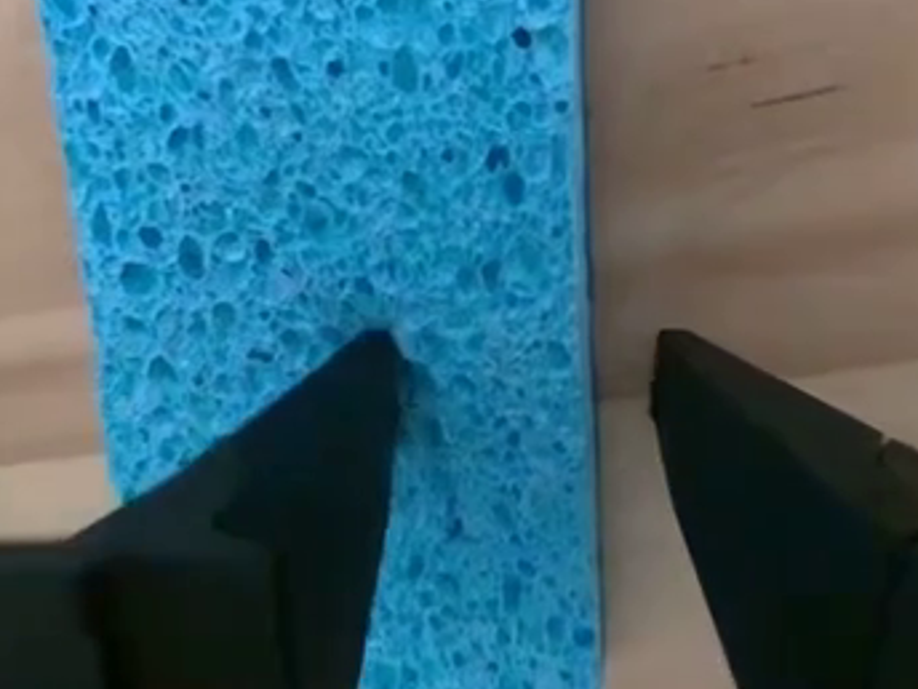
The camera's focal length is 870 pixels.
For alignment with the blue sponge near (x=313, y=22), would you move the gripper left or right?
Left.
